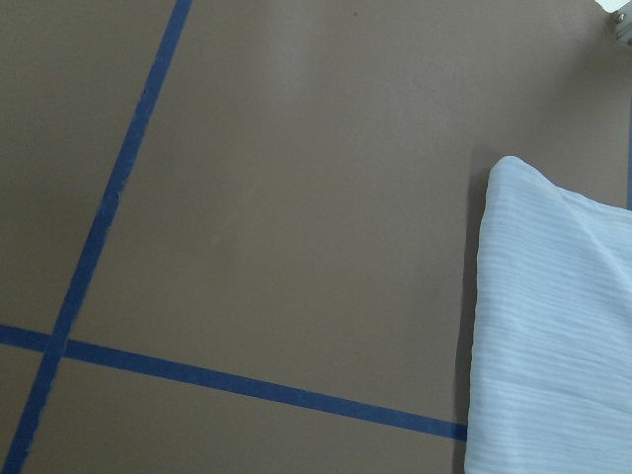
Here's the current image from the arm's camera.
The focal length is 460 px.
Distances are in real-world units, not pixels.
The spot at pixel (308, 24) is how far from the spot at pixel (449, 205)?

17.1 cm

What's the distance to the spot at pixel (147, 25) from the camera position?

30.4 cm

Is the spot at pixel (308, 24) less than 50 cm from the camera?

Yes

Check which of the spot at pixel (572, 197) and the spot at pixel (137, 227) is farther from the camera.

The spot at pixel (572, 197)

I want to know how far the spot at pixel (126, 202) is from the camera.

27.5 cm

